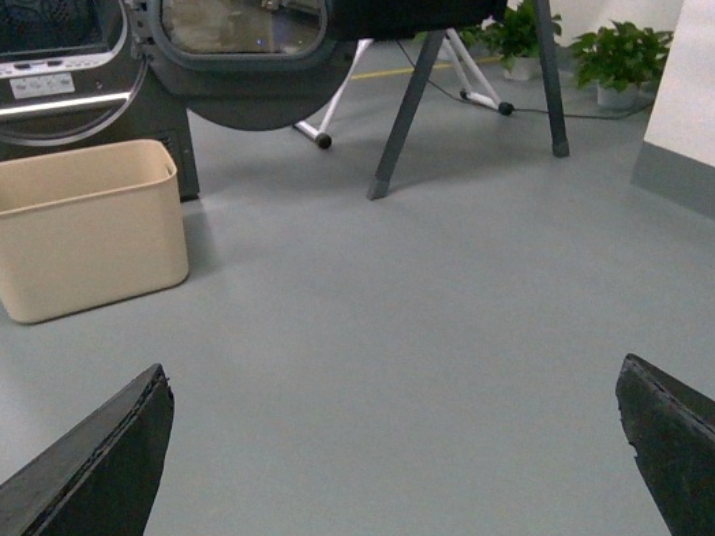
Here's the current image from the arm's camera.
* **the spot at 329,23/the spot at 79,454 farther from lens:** The spot at 329,23.
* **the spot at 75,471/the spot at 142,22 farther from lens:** The spot at 142,22.
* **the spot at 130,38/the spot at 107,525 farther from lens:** The spot at 130,38.
